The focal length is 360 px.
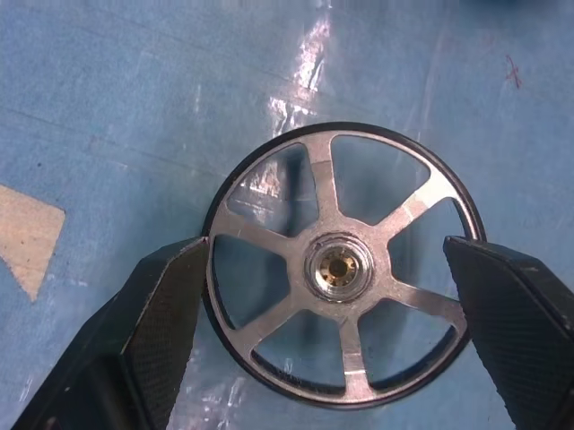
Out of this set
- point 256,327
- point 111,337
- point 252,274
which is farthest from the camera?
point 252,274

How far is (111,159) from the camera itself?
119 millimetres

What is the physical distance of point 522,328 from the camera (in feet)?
0.23

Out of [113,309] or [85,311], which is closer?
[113,309]

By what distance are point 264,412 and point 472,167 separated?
0.13m

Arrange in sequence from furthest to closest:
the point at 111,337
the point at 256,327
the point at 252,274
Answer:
1. the point at 252,274
2. the point at 256,327
3. the point at 111,337

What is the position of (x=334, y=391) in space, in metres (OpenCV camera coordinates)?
(0.014, 0.053, 0.104)

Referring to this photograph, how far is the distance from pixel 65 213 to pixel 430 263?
13.5 centimetres

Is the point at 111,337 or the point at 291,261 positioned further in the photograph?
the point at 291,261

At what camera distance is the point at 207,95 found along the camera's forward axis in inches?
4.85

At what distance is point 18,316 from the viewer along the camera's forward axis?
11.6cm

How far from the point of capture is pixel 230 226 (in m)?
0.11

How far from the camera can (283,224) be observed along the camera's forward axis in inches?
5.05

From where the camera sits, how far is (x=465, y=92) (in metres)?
0.14

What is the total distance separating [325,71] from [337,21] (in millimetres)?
20

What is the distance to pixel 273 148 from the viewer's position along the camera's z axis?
11.1 centimetres

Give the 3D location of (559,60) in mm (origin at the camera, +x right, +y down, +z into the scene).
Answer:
(116, -67, 147)

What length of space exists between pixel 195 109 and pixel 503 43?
128mm

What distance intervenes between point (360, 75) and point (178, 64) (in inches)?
2.62

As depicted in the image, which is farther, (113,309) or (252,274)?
(252,274)

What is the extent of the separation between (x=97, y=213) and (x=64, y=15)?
67mm

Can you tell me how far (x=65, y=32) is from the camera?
115 millimetres

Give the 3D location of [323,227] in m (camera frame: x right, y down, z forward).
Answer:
(0.010, 0.003, 0.104)
